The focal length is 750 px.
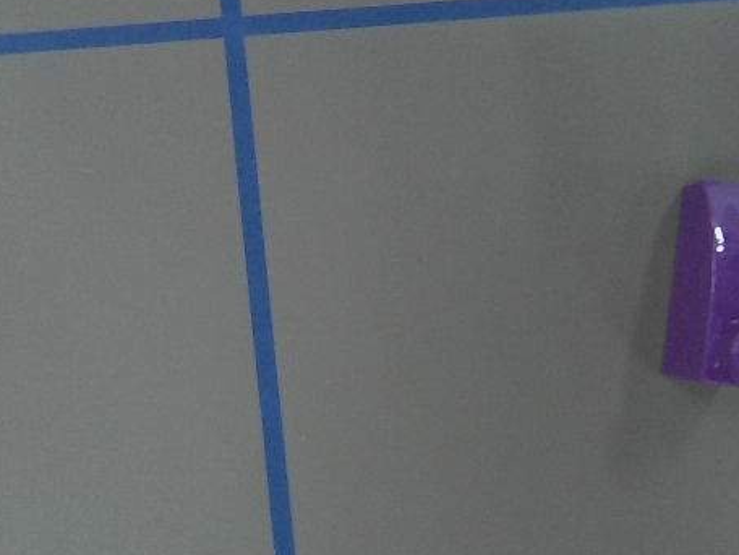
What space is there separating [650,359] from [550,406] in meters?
0.052

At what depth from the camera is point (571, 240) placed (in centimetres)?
36.5

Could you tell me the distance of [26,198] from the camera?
357 millimetres

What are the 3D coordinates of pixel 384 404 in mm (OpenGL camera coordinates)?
(7, -61, -359)

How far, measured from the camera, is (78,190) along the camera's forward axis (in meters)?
0.358

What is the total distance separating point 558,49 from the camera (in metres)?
0.368

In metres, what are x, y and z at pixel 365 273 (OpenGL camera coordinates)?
(-0.002, 0.002, -0.361)

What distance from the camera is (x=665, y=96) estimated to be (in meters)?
0.369

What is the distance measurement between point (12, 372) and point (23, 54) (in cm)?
15.5

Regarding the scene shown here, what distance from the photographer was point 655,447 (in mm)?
362

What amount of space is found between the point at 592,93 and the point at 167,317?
0.229 m

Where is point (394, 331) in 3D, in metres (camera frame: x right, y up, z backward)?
(0.012, -0.026, -0.361)

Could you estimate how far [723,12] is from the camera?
1.218ft

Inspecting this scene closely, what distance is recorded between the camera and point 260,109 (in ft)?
1.189

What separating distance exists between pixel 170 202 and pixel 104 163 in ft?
0.123

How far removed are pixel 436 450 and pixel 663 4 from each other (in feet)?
0.786

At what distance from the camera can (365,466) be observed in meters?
0.358
